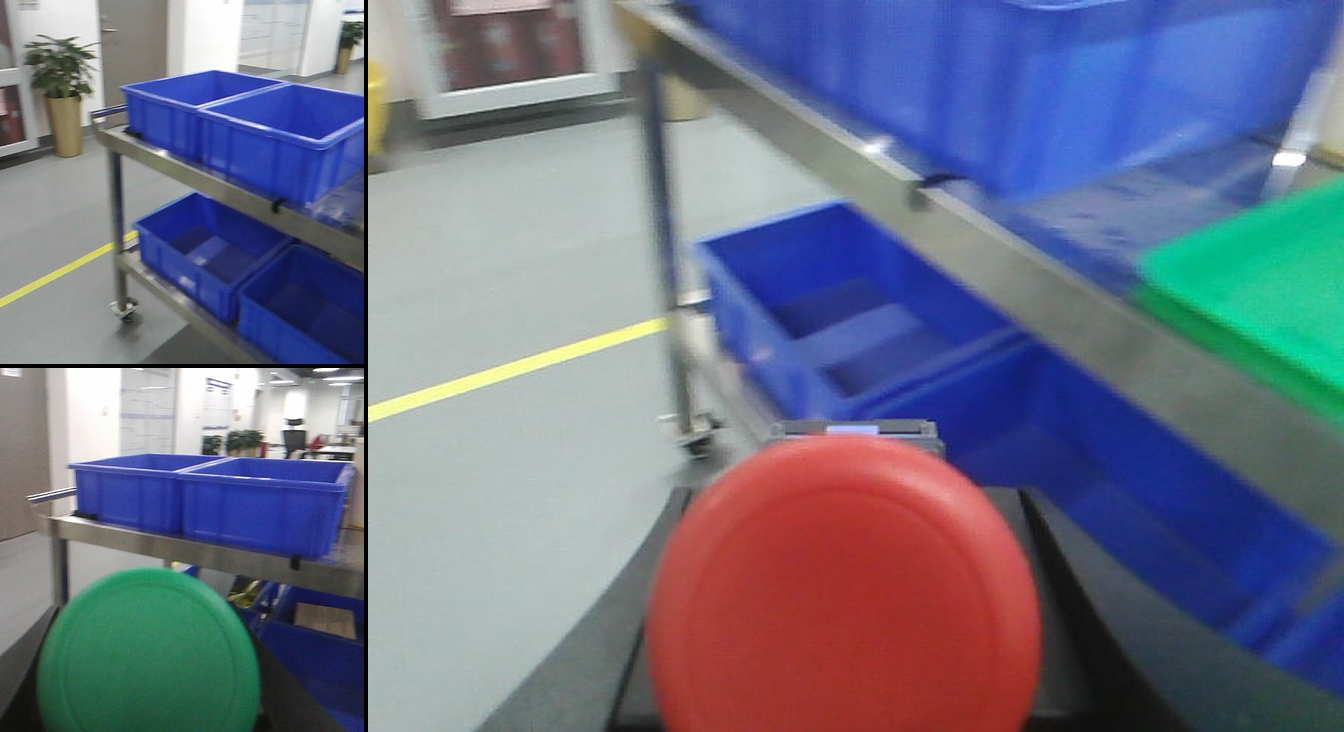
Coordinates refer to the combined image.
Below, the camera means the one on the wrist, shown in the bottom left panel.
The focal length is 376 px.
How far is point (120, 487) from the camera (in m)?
1.02
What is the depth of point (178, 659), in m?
0.08
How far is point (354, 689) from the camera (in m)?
1.12
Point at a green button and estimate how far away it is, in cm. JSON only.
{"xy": [148, 648], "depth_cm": 8.1}
